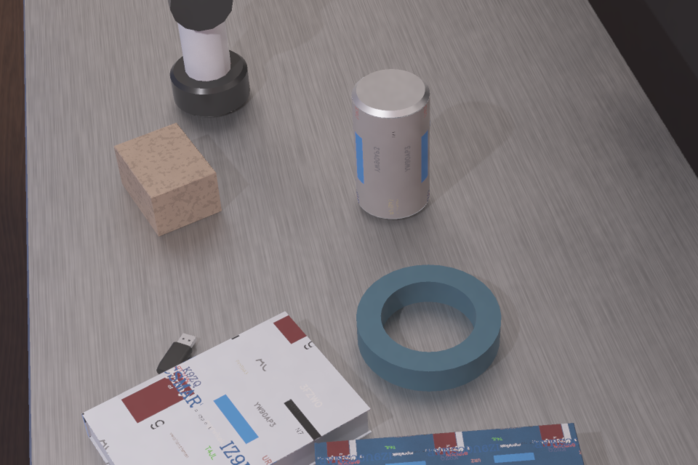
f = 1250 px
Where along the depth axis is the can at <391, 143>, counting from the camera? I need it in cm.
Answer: 105.1
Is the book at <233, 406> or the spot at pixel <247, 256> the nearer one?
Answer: book at <233, 406>
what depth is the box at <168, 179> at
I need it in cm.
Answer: 109.6
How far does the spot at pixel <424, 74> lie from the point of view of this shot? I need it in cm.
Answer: 127.0
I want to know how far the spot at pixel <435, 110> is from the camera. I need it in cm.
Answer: 122.7
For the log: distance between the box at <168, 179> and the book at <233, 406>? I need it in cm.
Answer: 25.1
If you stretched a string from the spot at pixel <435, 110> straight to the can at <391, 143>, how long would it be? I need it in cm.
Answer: 18.9
